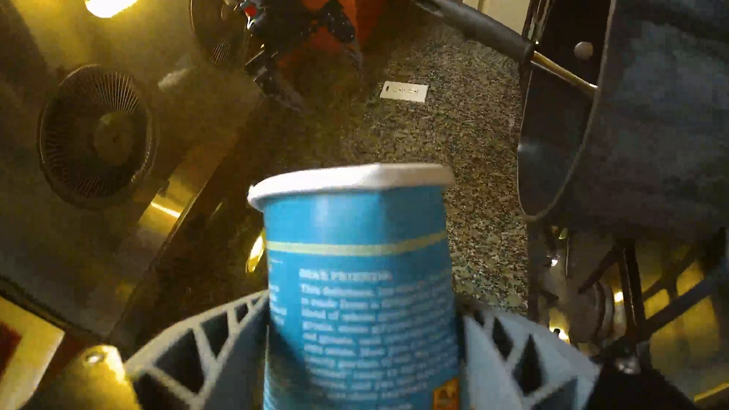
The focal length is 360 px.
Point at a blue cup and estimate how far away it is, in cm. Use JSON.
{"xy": [365, 385], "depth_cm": 8.5}
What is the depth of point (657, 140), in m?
0.131
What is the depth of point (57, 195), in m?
0.432
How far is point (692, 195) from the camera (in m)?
0.137
